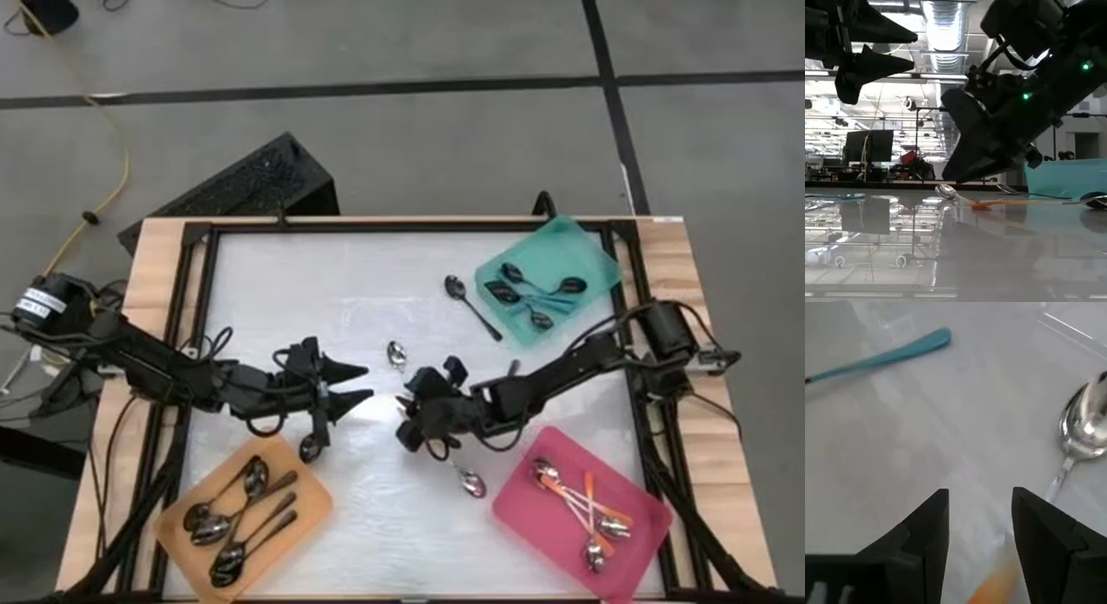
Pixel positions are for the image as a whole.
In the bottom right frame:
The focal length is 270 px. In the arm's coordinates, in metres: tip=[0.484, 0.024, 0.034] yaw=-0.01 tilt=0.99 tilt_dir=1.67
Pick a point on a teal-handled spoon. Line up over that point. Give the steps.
Teal-handled spoon: pixel (822, 376)
Going straight down, the gripper lands at: (981, 525)
Error right in the picture ≈ -0.115 m
Error up in the picture ≈ 0.121 m
Picture right, in the arm's axes = (cos(yaw), sin(yaw)) = (cos(-0.01), sin(-0.01)) = (1.000, -0.010)
Picture up, in the arm's axes = (-sin(yaw), cos(yaw)) = (0.010, 1.000)
Move = error right × picture right + error up × picture up = -0.115 × (1.000, -0.010) + 0.121 × (0.010, 1.000) = (-0.114, 0.122) m
Goal = tip + move = (0.484, 0.024) + (-0.114, 0.122) = (0.370, 0.146) m
Length of the move = √((-0.114)² + 0.122²) = 0.167 m
Already lined up (within 0.02 m)? 0.167 ≥ 0.02, so no
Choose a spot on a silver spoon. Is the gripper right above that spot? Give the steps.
Silver spoon: pixel (1095, 415)
Going straight down, the gripper lands at: (981, 525)
Error right in the picture ≈ 0.063 m
Error up in the picture ≈ 0.052 m
Picture right, in the arm's axes = (cos(yaw), sin(yaw)) = (cos(-0.01), sin(-0.01)) = (1.000, -0.010)
Picture up, in the arm's axes = (-sin(yaw), cos(yaw)) = (0.010, 1.000)
Move = error right × picture right + error up × picture up = 0.063 × (1.000, -0.010) + 0.052 × (0.010, 1.000) = (0.064, 0.051) m
Goal = tip + move = (0.484, 0.024) + (0.064, 0.051) = (0.548, 0.075) m
Length of the move = √(0.064² + 0.051²) = 0.082 m
Lined up (within 0.02 m)? 0.082 ≥ 0.02, so no
